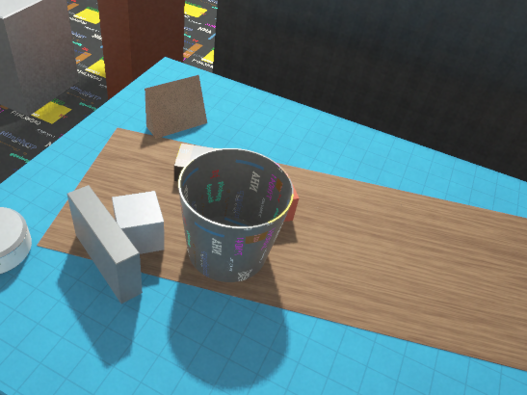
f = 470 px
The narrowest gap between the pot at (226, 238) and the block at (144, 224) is 0.022 m.
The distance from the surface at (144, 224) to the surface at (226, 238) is 0.112 m.
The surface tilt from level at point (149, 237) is 90°.
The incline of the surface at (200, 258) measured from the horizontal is 82°.
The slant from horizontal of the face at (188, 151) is 0°.
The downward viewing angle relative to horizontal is 44°.
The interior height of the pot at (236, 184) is 0.104 m.
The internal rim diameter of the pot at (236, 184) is 0.123 m.
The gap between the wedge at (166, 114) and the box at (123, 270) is 0.198 m.
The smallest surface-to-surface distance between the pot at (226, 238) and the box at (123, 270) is 0.062 m.
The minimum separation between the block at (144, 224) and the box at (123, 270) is 0.004 m.
